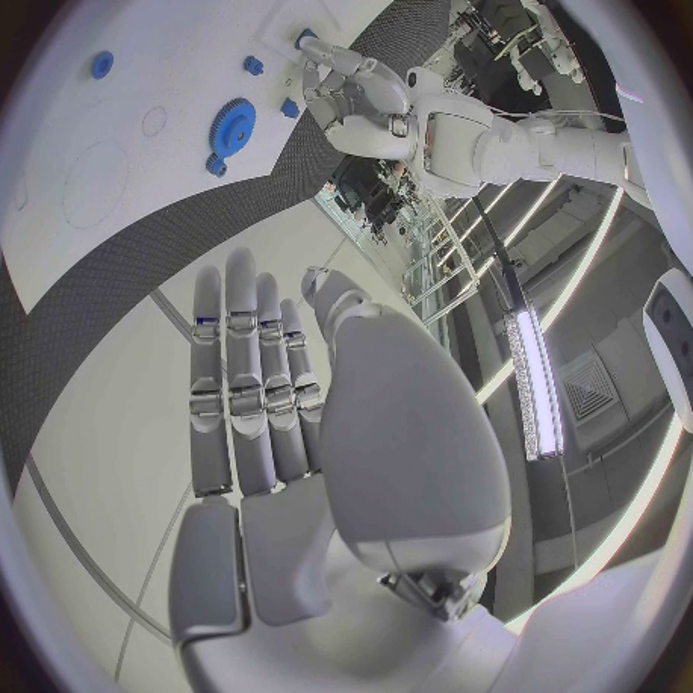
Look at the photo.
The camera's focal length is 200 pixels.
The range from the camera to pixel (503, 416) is 180 cm.
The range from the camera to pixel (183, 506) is 67 cm.
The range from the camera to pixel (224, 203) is 27 cm.
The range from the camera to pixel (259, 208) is 39 cm.
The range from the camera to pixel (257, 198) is 36 cm.
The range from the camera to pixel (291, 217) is 124 cm.
